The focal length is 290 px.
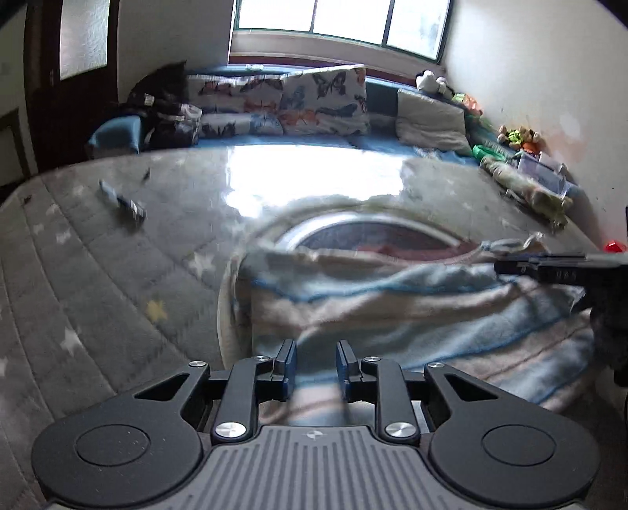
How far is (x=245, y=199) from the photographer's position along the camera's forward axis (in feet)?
1.06

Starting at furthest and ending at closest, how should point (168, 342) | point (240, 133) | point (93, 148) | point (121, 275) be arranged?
point (240, 133) > point (93, 148) > point (121, 275) > point (168, 342)

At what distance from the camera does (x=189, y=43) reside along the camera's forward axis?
126.9cm

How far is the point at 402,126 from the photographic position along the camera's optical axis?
1784 mm

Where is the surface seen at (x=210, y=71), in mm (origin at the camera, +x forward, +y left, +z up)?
(1397, 657, 1276)

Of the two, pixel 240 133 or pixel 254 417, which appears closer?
pixel 254 417

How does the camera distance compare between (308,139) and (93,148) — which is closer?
(93,148)

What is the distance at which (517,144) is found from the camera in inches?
61.72

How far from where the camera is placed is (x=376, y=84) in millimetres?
1668

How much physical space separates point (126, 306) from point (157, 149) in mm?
1292

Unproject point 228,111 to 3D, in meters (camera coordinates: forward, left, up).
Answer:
(1.443, 0.507, 0.958)

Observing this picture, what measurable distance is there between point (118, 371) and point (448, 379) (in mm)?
193

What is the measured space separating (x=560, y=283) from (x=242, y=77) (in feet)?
6.07

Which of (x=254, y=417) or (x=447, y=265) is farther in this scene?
(x=447, y=265)

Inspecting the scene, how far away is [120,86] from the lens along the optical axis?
1.29 m

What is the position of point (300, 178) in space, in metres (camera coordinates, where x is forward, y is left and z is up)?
(0.382, 0.022, 0.134)

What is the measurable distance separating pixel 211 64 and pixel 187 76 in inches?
8.87

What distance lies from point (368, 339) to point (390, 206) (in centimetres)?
22.2

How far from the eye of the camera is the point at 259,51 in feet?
6.06

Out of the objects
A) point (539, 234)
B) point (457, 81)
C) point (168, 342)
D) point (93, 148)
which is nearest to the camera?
point (168, 342)

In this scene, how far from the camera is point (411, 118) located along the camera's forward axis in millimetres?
1772

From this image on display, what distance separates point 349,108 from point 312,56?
35.20 inches

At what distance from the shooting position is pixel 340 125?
163.3 centimetres
